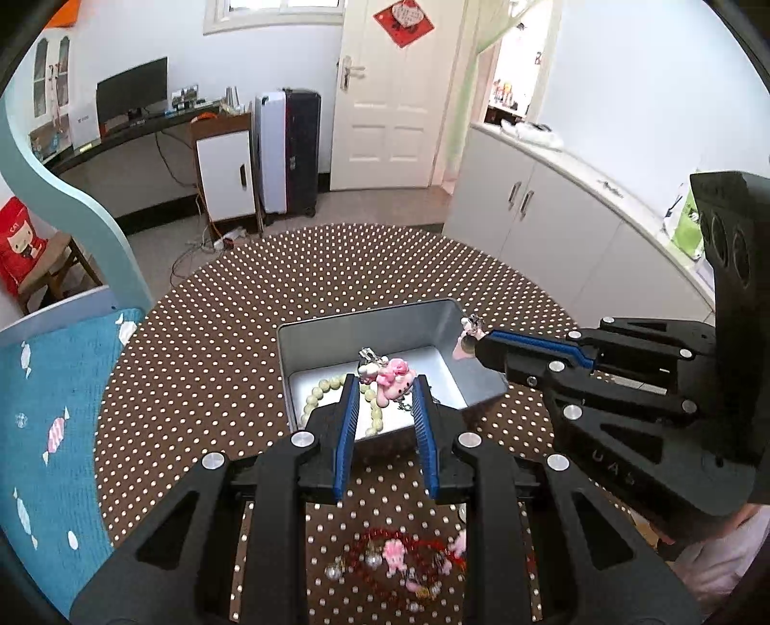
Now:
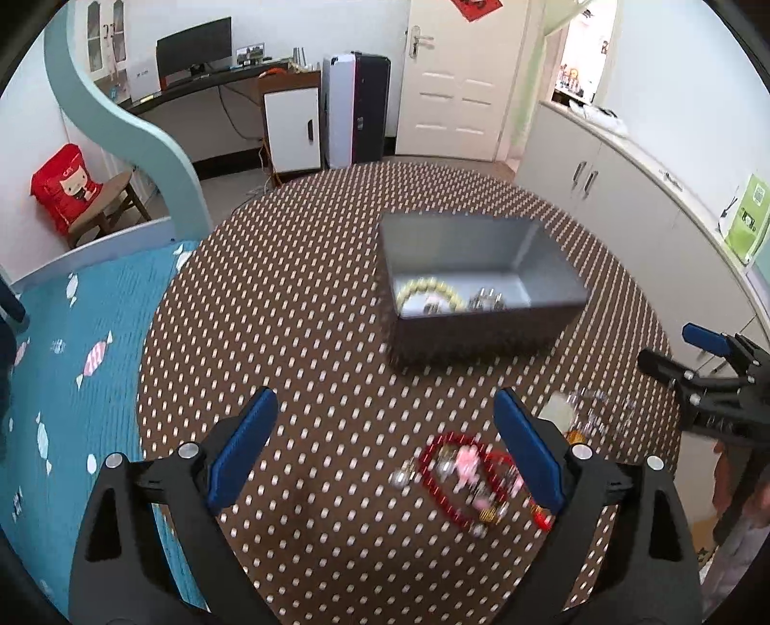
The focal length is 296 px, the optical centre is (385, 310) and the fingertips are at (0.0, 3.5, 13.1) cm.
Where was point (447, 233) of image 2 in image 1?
[354, 328]
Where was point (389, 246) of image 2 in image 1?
[287, 354]
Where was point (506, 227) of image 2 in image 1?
[421, 309]
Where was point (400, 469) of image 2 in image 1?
[333, 564]
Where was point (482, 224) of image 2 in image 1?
[393, 313]
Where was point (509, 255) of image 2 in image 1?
[428, 331]
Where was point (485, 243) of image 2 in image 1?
[400, 327]
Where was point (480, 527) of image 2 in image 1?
[416, 604]
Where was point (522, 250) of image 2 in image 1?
[441, 327]
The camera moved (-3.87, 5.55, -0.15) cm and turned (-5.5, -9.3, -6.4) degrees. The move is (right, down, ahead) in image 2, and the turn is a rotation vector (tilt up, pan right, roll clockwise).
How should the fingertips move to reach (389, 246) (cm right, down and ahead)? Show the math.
Match in image 1: (287, 354)
Lens distortion: small
Without the rotation = (287, 354) rotated by (5.5, 9.3, 6.4) degrees = (336, 316)
Shift in y = 316 - 246 = 70 px
Pixels from centre = 316 - 310 = 6 px
Depth = (focal length * move down - pixels from centre * move ahead) / shift = (296 * 5.55 - 6 * (-0.15)) / 70 = (1642.8 - (-0.9)) / 70 = 1643.7 / 70 = 23.5 cm
Right of the camera = (x - centre x) * depth / focal length = (389 - 385) * 23.5 / 296 = 0.3 cm
Down from the camera = (y - centre y) * depth / focal length = (246 - 310) * 23.5 / 296 = -5.1 cm
From the fingertips = (right, down, depth) - fingertips = (0.3, -5.1, 23.5) - (0.0, 3.5, 13.1) = (0.3, -8.6, 10.4) cm
Would the fingertips close on that exact spot? no
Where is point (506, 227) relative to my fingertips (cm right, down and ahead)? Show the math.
Match in image 1: (421, 309)
Lens distortion: too large to triangulate
Depth by eye ≈ 23.3 cm
Right of the camera ≈ 10.4 cm
Down from the camera ≈ -7.2 cm
From the fingertips = (right, down, depth) - fingertips = (10.4, -7.2, 23.3) - (0.0, 3.5, 13.1) = (10.4, -10.7, 10.2) cm
Would the fingertips close on that exact spot? no
